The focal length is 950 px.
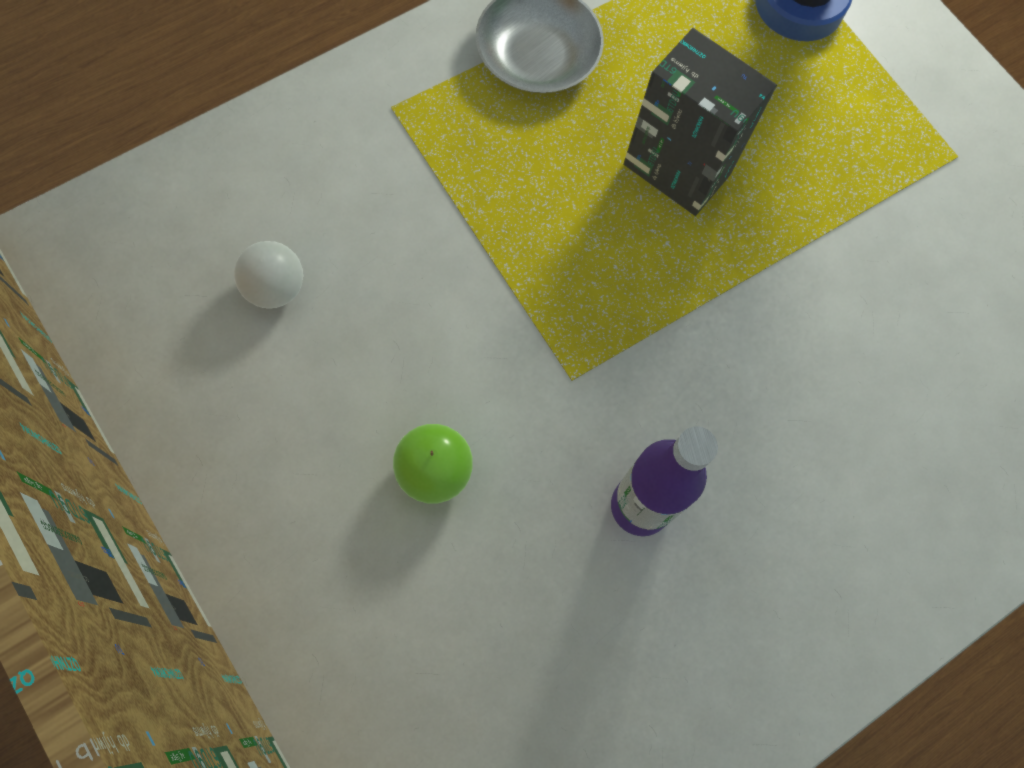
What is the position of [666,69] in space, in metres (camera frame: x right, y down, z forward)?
(0.145, -0.294, 0.892)

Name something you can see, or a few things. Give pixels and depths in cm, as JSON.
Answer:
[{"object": "ball", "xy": [268, 274], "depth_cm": 91.6}, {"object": "bowl", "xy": [539, 42], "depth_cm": 108.6}]

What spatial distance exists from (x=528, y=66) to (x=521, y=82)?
27mm

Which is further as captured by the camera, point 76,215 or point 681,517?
point 76,215

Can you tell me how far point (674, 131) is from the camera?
3.079ft

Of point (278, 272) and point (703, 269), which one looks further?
point (703, 269)

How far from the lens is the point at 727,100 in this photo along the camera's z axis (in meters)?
0.885

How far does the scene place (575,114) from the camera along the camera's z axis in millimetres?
1063

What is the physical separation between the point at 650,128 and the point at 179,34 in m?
1.531

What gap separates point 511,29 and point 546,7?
0.157 feet

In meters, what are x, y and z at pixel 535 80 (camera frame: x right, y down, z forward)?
(0.026, -0.340, 1.069)

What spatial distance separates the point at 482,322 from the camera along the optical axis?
3.219 feet

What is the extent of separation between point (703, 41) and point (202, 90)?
4.832 feet

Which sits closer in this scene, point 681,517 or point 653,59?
point 681,517

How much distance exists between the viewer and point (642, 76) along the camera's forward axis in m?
1.084

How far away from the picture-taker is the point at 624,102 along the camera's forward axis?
1071 millimetres

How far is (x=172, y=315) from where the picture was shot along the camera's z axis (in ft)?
3.166

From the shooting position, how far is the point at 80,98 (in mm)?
2042
